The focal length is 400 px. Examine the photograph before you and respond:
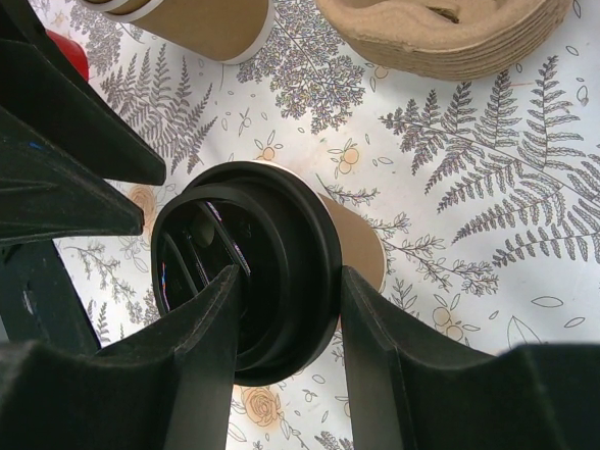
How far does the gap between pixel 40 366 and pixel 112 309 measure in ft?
1.141

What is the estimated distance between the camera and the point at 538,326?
0.190m

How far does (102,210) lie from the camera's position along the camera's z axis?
161 millimetres

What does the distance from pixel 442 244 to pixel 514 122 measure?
0.071 meters

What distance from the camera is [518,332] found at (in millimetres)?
194

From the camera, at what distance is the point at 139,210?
0.557 ft

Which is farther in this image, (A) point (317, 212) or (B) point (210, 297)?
(A) point (317, 212)

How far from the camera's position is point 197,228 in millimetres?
159

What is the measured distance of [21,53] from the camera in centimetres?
16.2

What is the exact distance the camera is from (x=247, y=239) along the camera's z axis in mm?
145

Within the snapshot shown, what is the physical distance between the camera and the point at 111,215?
16.3 cm

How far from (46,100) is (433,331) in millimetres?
183

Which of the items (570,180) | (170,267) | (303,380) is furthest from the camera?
(303,380)

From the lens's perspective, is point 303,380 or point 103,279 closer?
point 303,380

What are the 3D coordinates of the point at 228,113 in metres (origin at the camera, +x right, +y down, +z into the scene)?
(-0.053, -0.082, 0.296)

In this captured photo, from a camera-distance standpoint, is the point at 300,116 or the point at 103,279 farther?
the point at 103,279

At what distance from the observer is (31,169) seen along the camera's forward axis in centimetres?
14.6

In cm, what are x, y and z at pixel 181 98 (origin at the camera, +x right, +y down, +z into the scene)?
(-9.6, -10.2, 32.2)

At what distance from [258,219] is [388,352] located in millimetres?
76

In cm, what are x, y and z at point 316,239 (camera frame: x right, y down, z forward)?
(0.6, 0.5, 13.9)

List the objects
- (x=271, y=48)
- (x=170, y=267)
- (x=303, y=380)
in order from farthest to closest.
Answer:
(x=271, y=48) > (x=303, y=380) > (x=170, y=267)

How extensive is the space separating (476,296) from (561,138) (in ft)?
0.285

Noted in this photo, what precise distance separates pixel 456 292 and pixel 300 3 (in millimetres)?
212
